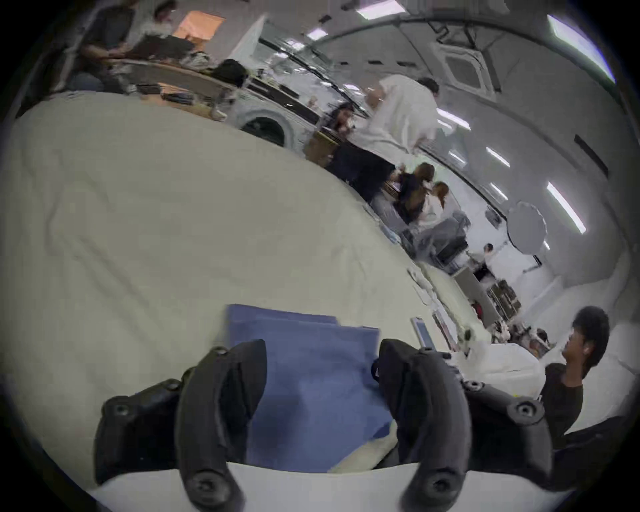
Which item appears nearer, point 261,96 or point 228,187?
point 228,187

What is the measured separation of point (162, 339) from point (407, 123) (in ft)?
4.743

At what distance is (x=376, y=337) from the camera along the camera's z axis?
27.6 centimetres

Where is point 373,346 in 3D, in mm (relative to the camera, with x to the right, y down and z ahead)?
(81, 137, 261)

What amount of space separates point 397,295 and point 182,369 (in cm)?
52.7

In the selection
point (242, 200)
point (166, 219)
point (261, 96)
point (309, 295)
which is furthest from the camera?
point (261, 96)

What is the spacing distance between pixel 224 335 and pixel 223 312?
27 mm

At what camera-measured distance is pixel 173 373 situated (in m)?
0.110

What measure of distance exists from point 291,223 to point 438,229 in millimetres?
1937

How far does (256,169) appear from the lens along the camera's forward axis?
497mm

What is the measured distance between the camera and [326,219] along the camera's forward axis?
0.549 m

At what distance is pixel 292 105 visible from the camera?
990mm

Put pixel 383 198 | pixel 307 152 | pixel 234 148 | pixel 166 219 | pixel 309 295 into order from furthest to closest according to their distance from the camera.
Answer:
pixel 383 198 > pixel 307 152 > pixel 234 148 > pixel 309 295 > pixel 166 219

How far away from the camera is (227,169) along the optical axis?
1.299ft

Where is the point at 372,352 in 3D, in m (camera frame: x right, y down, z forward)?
(0.077, 0.142, 0.253)

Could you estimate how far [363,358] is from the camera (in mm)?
238

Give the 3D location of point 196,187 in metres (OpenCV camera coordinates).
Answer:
(-0.224, -0.124, 0.281)

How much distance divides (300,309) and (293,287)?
38 mm

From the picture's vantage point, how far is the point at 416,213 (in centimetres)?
154.1

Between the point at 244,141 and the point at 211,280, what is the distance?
687 millimetres

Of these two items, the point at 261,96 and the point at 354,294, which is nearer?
the point at 354,294

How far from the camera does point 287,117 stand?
104.6cm

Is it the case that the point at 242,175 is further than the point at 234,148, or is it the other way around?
the point at 234,148
